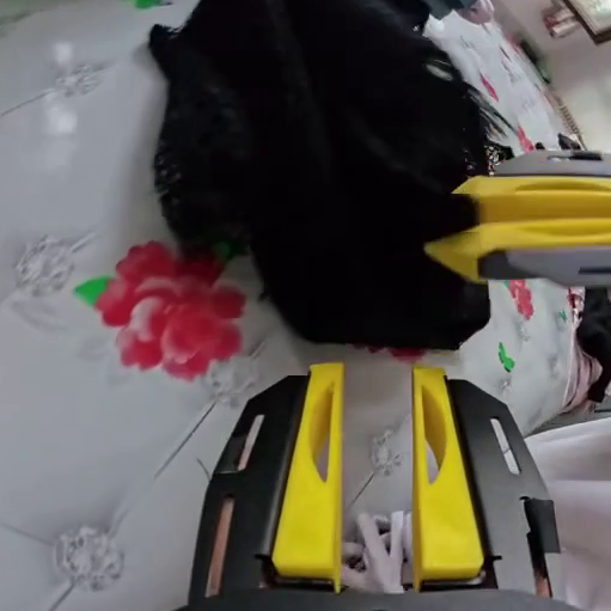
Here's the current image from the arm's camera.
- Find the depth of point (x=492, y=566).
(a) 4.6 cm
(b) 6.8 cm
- (a)
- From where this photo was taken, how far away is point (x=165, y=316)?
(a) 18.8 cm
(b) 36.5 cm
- (a)
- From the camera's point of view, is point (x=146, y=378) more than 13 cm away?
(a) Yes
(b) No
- (a)
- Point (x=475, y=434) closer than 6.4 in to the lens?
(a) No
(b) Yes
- (b)
